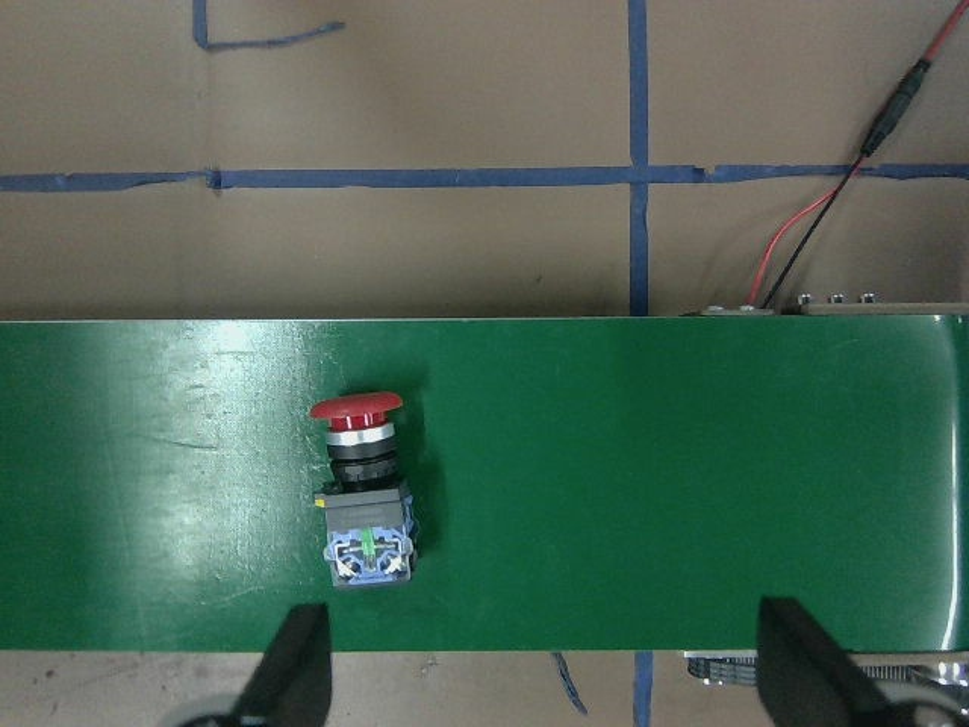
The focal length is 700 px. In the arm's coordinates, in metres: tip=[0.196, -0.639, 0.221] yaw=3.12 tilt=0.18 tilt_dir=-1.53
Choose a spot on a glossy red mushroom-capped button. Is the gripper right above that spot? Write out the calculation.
Glossy red mushroom-capped button: pixel (352, 412)
Where the gripper would land: (520, 515)
Offset right in the picture ≈ -0.070 m
Offset up in the picture ≈ 0.047 m
Picture right, in the arm's axes = (cos(yaw), sin(yaw)) = (cos(3.12), sin(3.12)) = (-1.000, 0.022)
Picture up, in the arm's axes = (-sin(yaw), cos(yaw)) = (-0.022, -1.000)
Move = offset right × picture right + offset up × picture up = -0.070 × (-1.000, 0.022) + 0.047 × (-0.022, -1.000) = (0.069, -0.049) m
New position = tip + move = (0.196, -0.639) + (0.069, -0.049) = (0.265, -0.688) m
Distance to move = √(0.069² + (-0.049)²) = 0.085 m
Lined up (within 0.02 m)? 0.085 ≥ 0.02, so no
